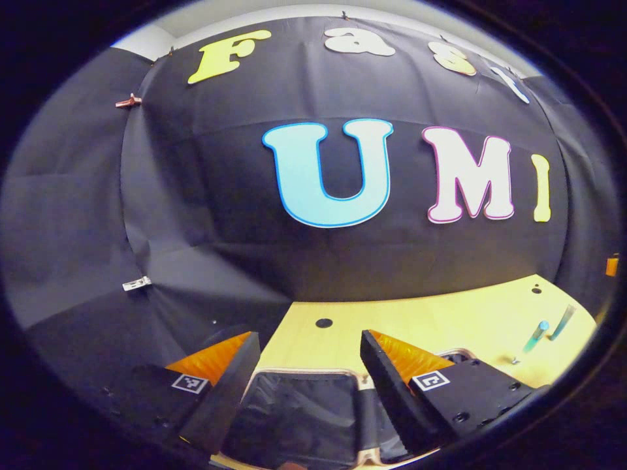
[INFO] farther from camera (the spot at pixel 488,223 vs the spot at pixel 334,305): the spot at pixel 334,305
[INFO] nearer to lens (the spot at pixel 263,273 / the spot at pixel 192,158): the spot at pixel 192,158
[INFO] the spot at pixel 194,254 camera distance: 563 millimetres
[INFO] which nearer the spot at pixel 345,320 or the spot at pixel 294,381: the spot at pixel 294,381
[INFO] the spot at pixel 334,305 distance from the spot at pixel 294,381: 398 millimetres
